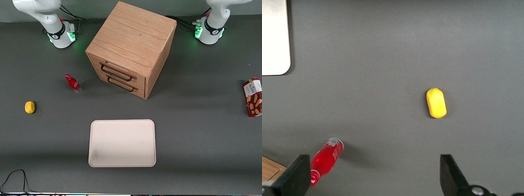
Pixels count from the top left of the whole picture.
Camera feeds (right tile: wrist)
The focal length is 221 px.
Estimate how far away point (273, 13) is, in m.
0.599
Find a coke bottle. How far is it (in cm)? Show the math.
Location: (325, 160)
Edge pixels: (316, 154), (332, 168)
Size in pixels = √((332 - 316)² + (168 - 154)²) = 21 px
Actual size ≈ 5.2 cm
Distance = focal length · actual size / size in pixels = 221 · 5.2 / 21 = 54.7 cm
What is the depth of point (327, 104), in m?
0.624
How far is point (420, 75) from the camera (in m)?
0.609
